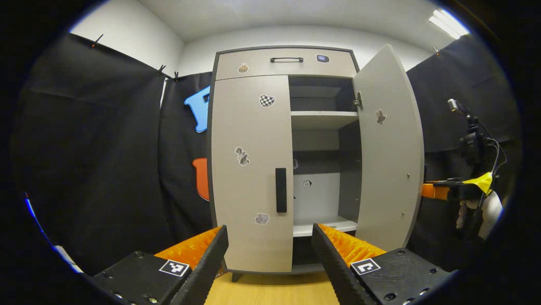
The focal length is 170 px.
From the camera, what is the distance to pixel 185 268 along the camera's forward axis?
2.35 inches

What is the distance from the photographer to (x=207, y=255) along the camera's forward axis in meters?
0.087

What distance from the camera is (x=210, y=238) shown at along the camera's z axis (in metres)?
0.118

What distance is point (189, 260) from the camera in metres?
0.076

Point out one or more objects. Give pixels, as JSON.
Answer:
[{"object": "shelves", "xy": [321, 119]}, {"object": "wooden floor", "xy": [275, 304]}, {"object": "shoe cabinet", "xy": [283, 63]}]
